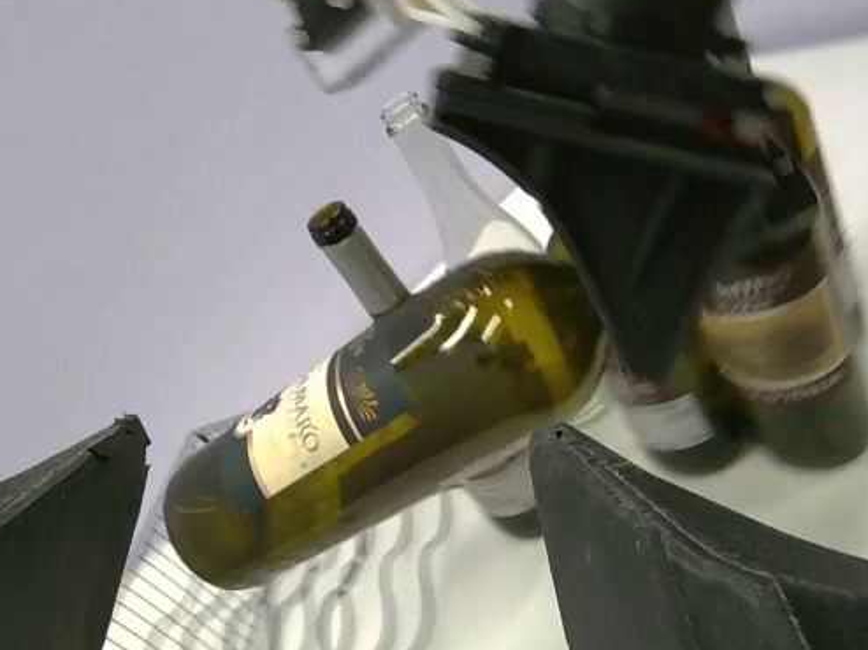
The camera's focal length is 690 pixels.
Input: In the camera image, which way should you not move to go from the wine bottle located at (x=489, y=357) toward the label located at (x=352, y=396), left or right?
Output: right
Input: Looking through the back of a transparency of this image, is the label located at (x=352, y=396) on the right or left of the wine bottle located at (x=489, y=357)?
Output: right
